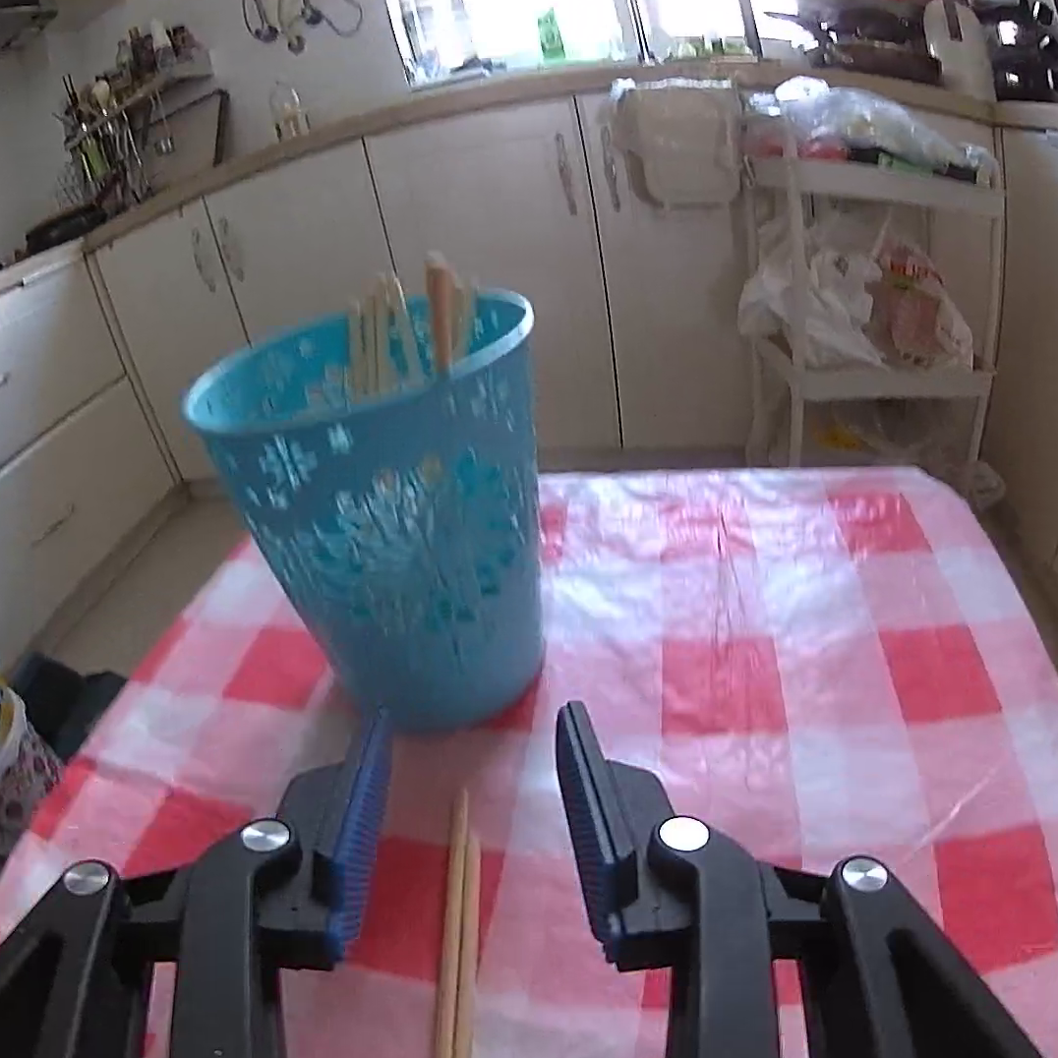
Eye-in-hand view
Camera directions only: what left/right, up/down and forward/back move takes the blue cup at (382, 516) to the worktop at (814, 663)? (Unit: cm)
Answer:
18.1 cm right, 5.7 cm down and 6.4 cm forward
Can you tell me if the blue cup is narrow enough for a gripper that opens to 4 cm? Reply YES or NO.
Answer:
NO
